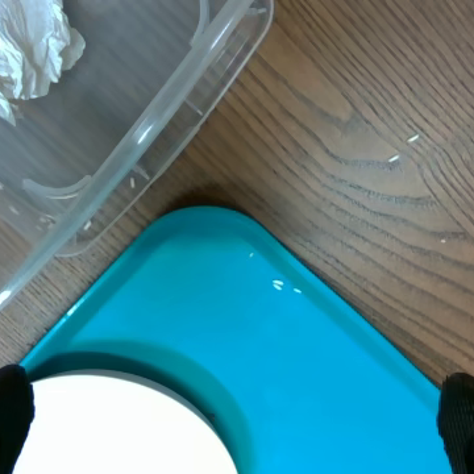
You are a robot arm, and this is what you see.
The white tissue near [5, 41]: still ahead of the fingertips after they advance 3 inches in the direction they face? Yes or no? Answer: yes
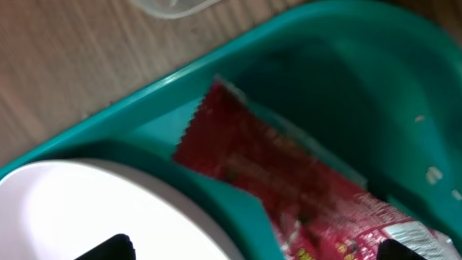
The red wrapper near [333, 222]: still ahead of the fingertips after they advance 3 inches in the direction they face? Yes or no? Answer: no
